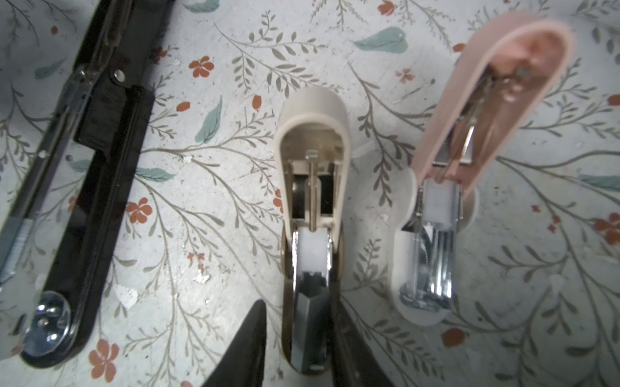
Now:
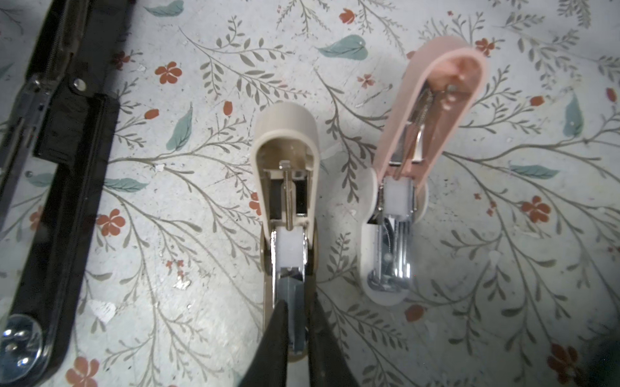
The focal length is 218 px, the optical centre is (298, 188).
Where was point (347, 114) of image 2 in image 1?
[383, 110]
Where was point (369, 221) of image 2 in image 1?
[404, 227]
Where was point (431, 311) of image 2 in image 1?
[474, 338]
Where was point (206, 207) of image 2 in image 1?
[230, 201]
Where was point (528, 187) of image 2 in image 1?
[604, 201]
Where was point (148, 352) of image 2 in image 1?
[164, 343]
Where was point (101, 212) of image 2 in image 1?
[131, 199]
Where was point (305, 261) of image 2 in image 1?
[329, 266]
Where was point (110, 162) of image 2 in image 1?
[143, 151]
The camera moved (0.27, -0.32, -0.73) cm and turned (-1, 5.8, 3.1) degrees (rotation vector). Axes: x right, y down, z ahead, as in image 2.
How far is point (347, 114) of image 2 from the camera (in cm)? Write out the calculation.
Same point in image 1: (383, 110)
Lens distortion: small
Corrected for the turn = (383, 110) rotated by (1, -5.8, -3.1) degrees = (355, 104)
Disparity in y = 104 - 114 = -10 px
Pixels from centre = 104 - 188 = -84 px
Depth = (focal length * move down - pixels from centre * move ahead) / disparity = (218 * (-0.32) - (-84) * (-0.73)) / (-10) = (-69.76 - 61.32) / (-10) = -131.08 / (-10) = 13.1 cm
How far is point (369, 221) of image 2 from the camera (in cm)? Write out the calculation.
Same point in image 1: (404, 227)
Lens distortion: small
Corrected for the turn = (404, 227) rotated by (1, -5.8, -3.1) degrees = (379, 217)
Disparity in x = 379 - 369 = 10 px
Pixels from centre = 379 - 298 = 81 px
Depth = (focal length * move right - pixels from centre * move ahead) / disparity = (218 * 0.27 - 81 * (-0.73)) / 10 = (58.86 - (-59.13)) / 10 = 117.99 / 10 = 11.8 cm
